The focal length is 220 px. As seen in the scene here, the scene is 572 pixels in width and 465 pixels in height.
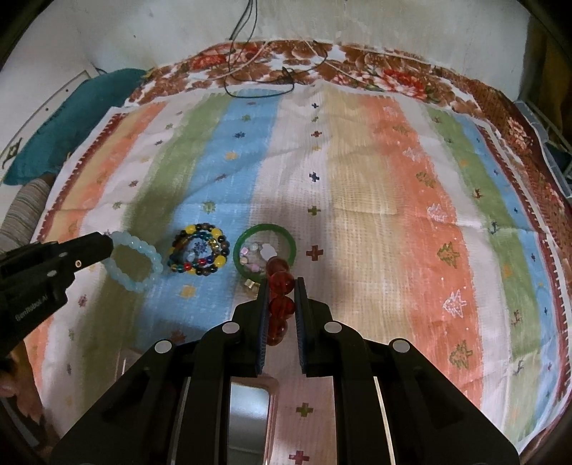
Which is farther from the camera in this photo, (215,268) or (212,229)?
(212,229)

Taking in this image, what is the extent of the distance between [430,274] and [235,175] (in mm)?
303

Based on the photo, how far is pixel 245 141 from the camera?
0.366m

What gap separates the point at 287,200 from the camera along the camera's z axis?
0.939 ft

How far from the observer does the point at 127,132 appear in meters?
0.444

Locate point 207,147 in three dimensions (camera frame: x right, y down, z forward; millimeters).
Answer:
(-143, -158, 364)

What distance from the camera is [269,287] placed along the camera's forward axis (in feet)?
0.374

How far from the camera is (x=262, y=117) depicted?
40.3 cm

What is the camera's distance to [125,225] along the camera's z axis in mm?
284

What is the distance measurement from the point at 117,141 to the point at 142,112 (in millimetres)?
142

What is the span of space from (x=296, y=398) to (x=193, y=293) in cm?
16.1

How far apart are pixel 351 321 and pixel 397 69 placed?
2.483 feet

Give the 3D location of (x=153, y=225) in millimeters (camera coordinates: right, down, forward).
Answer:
(-194, -12, 283)

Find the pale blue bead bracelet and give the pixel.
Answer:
(133,263)

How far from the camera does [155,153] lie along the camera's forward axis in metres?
0.372

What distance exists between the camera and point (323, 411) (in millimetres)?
159

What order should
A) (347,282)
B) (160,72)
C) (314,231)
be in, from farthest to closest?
1. (160,72)
2. (314,231)
3. (347,282)

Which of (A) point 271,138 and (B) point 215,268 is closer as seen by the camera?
(B) point 215,268
